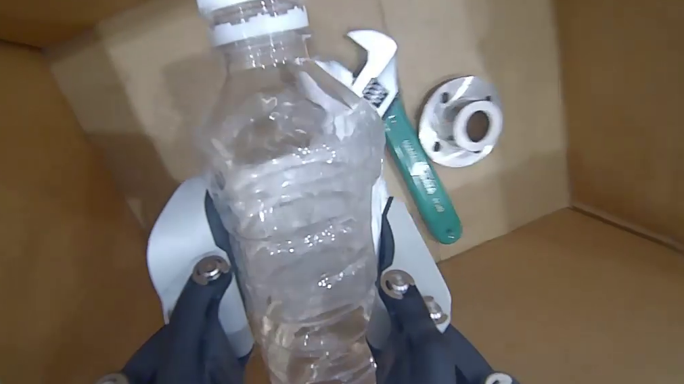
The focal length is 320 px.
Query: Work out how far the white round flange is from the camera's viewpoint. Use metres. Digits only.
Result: 0.193
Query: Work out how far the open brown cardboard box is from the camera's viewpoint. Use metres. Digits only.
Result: 0.158
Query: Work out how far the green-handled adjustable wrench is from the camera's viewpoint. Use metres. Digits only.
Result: 0.207
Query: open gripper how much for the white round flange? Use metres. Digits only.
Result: 0.052
